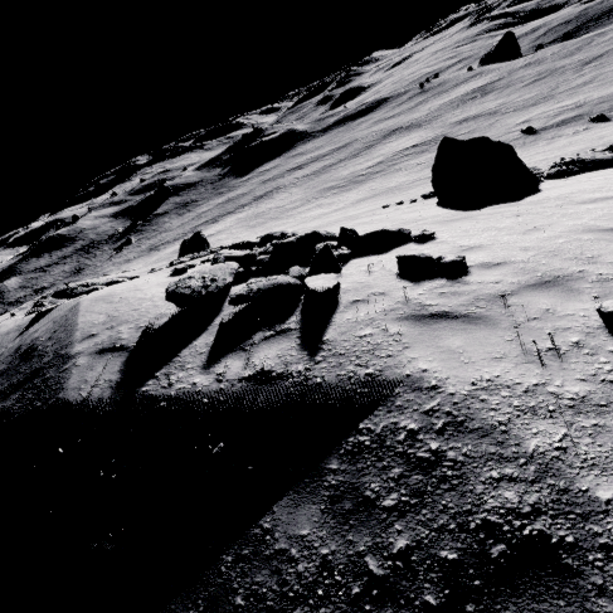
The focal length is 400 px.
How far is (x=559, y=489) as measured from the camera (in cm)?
302

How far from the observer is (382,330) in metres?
5.45

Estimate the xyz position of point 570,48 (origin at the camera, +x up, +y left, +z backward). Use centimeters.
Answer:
(4678, -4791, -6846)

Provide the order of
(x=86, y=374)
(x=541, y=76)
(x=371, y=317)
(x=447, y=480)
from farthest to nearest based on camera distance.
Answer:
(x=541, y=76)
(x=86, y=374)
(x=371, y=317)
(x=447, y=480)

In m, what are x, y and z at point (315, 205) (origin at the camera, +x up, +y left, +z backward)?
(11.76, -1.07, -46.06)

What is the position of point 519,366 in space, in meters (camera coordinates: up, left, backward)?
(-0.62, -2.21, -4.15)

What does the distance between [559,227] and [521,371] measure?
5048 mm

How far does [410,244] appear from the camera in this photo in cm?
877

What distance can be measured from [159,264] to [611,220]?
43957 millimetres

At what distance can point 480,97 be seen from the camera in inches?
2640

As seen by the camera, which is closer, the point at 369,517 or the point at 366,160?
the point at 369,517

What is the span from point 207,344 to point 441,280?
3970mm

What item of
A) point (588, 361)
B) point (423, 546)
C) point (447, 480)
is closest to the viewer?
point (423, 546)

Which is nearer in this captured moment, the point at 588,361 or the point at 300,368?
the point at 588,361

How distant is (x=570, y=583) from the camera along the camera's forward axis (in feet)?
8.59

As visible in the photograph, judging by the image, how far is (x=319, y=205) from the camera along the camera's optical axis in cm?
4506

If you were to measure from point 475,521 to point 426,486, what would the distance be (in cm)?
47

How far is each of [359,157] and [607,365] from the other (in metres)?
68.5

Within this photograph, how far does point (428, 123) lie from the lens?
2629 inches

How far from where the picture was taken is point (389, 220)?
43.7 feet

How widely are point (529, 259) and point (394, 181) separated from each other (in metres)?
37.1

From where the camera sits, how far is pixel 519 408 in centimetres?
368

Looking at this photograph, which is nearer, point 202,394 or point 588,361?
point 588,361
